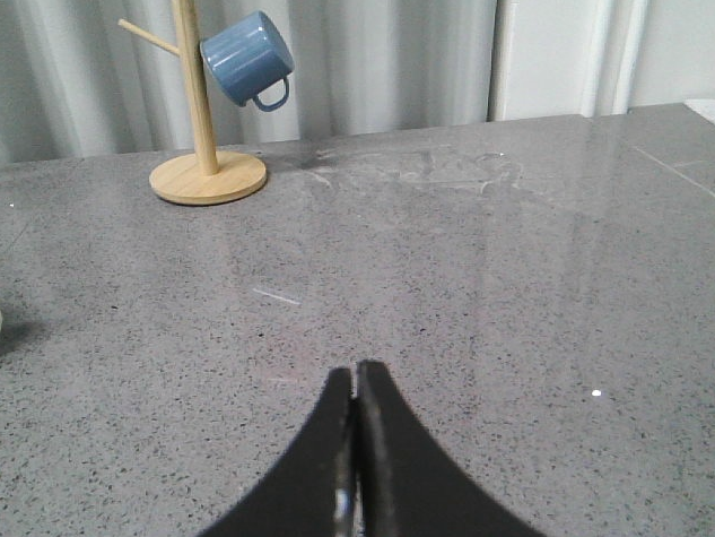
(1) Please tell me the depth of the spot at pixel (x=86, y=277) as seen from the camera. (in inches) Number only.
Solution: 18.5
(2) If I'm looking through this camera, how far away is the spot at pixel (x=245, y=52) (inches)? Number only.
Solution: 20.7
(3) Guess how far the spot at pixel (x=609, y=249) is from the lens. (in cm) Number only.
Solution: 47.6
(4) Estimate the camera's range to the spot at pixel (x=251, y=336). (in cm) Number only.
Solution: 39.4
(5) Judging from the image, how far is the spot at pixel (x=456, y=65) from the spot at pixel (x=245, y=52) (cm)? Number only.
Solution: 34.1
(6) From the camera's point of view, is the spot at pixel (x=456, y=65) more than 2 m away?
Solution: Nope
